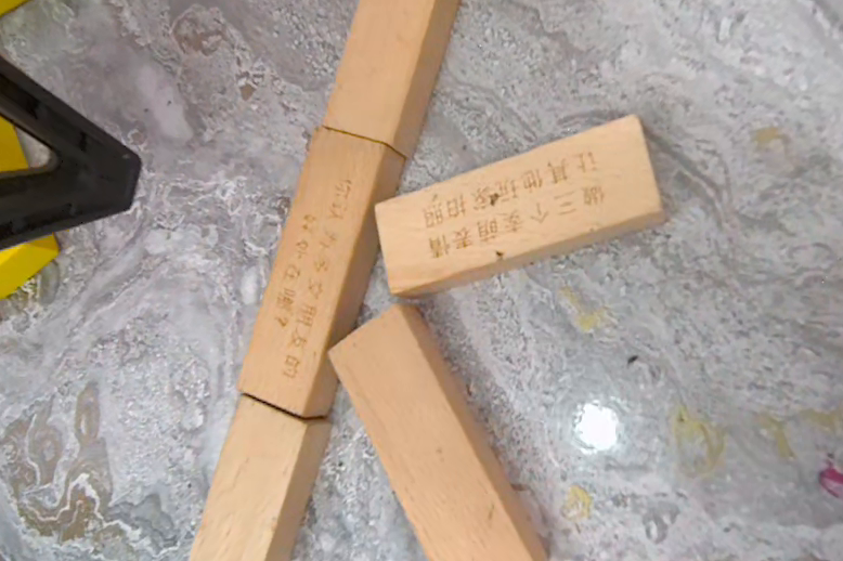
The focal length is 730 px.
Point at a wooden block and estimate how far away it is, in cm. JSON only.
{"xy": [467, 514], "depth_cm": 18.6}
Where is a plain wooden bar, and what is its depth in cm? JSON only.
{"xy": [272, 452], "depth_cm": 20.6}
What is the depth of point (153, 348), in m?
0.239
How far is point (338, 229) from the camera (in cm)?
20.6
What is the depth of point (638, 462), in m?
0.188
